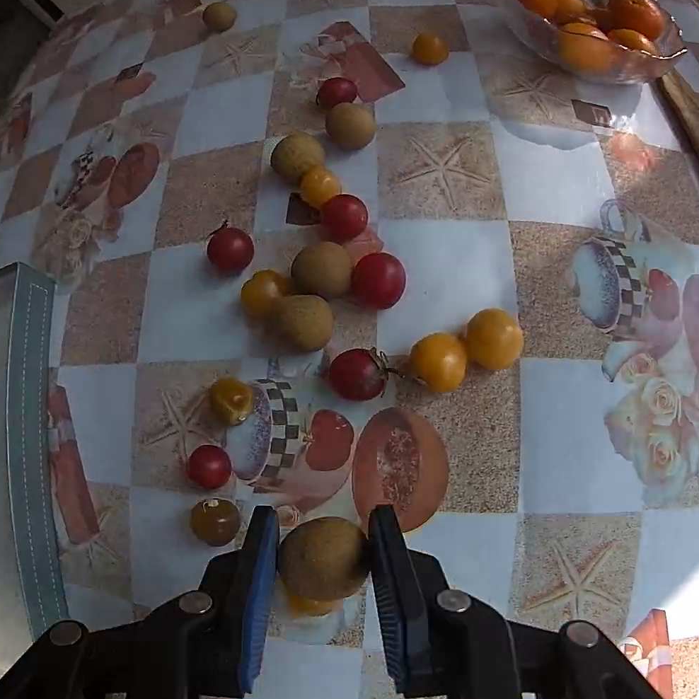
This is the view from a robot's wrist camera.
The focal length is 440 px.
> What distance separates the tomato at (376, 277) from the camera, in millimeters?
Close to 169 mm.
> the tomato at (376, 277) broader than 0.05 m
no
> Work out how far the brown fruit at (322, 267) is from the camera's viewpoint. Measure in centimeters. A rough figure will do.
It's roughly 17 cm from the lens.
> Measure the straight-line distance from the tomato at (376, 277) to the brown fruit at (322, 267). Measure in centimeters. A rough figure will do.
About 2 cm.
